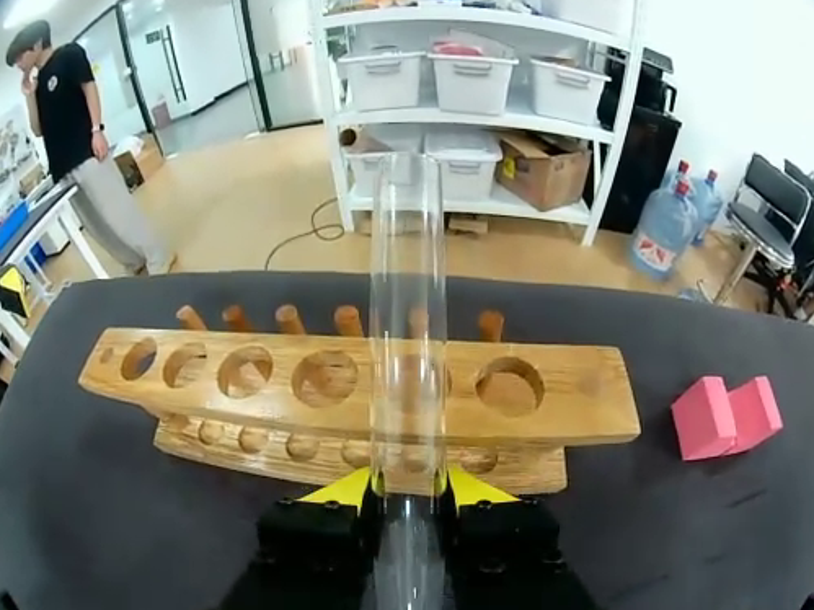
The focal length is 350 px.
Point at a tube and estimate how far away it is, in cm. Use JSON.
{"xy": [410, 300], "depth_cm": 9.4}
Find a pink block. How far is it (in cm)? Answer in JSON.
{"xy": [703, 415], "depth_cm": 14.9}
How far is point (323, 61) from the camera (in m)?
0.887
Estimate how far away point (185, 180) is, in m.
2.203
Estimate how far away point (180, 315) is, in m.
0.144
